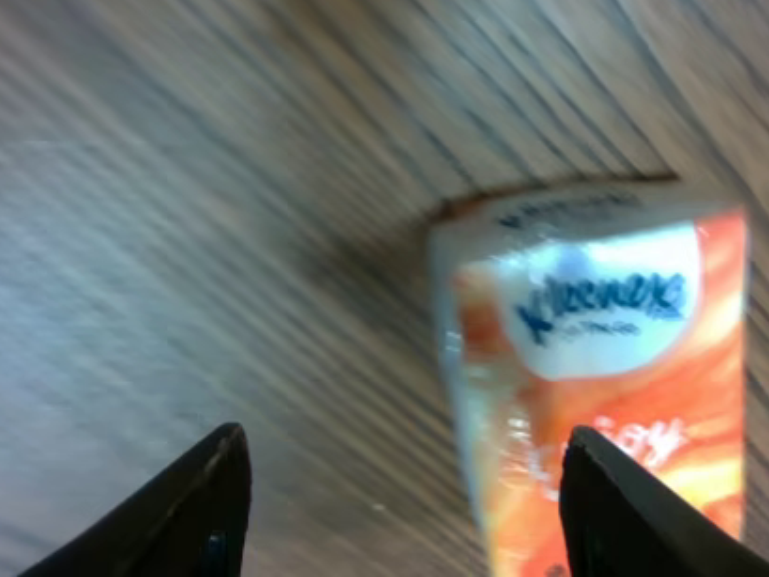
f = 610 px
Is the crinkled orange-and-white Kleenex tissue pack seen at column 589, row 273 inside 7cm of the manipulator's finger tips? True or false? true
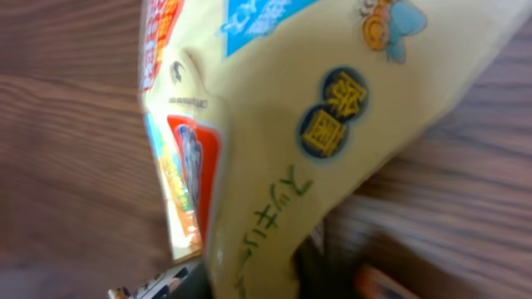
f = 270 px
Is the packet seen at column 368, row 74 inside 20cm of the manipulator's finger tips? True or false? true
